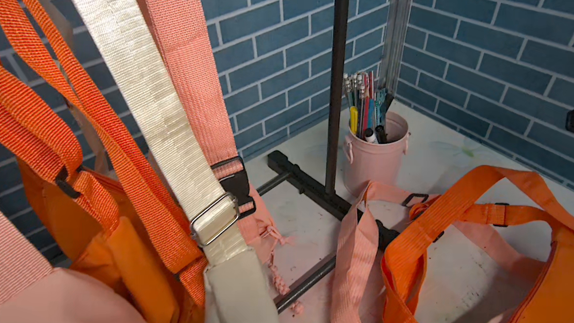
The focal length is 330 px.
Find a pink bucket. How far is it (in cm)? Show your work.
Pixel: (374, 160)
Opposite edges: (346, 162), (407, 142)
Size in the image = √((407 − 346)² + (162 − 142)²) = 64 px
Real size ≈ 9.7 cm
Depth = focal length × real size ÷ size in the image = 330 × 9.7 ÷ 64 = 50.0 cm
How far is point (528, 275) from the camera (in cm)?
43.5
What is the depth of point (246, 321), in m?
0.26
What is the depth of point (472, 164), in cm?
60.3
